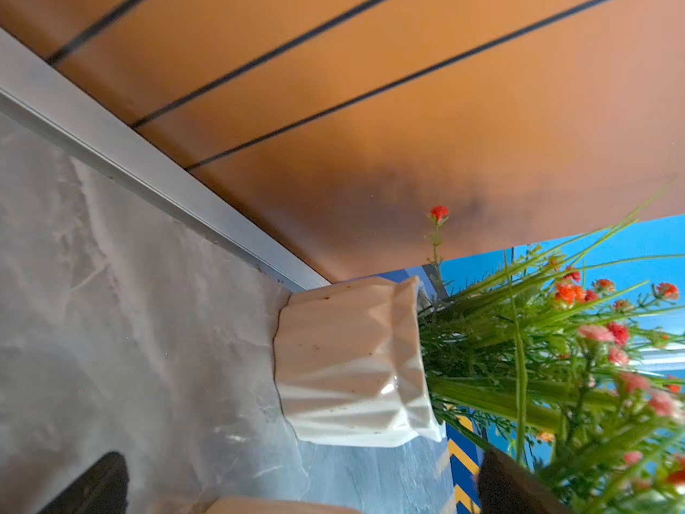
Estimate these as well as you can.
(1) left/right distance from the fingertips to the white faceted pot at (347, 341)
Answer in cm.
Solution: right 2 cm
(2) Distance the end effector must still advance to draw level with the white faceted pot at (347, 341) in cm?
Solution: 9 cm
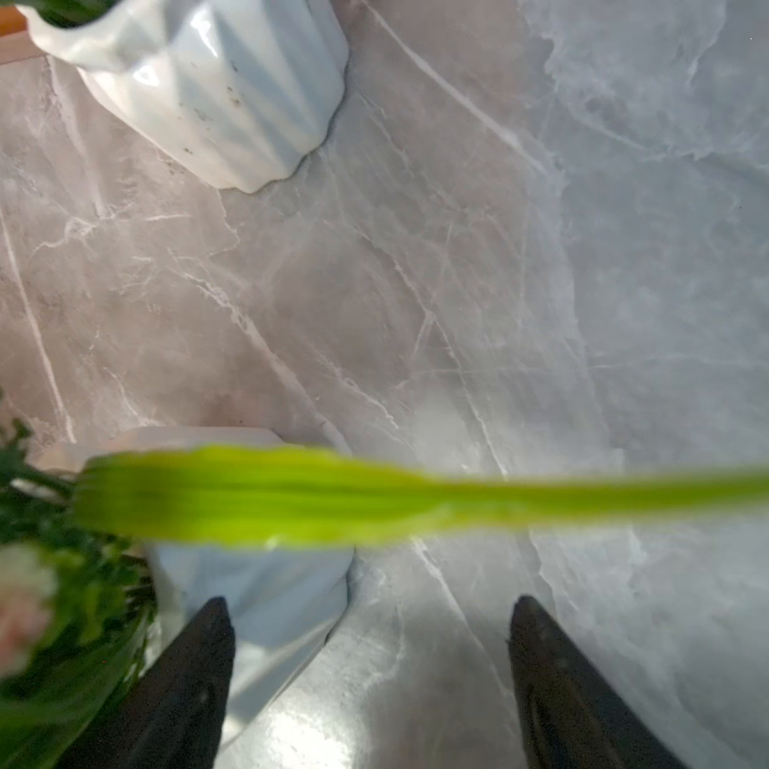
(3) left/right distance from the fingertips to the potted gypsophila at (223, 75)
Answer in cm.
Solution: left 5 cm
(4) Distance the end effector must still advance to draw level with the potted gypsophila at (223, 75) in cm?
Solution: 11 cm
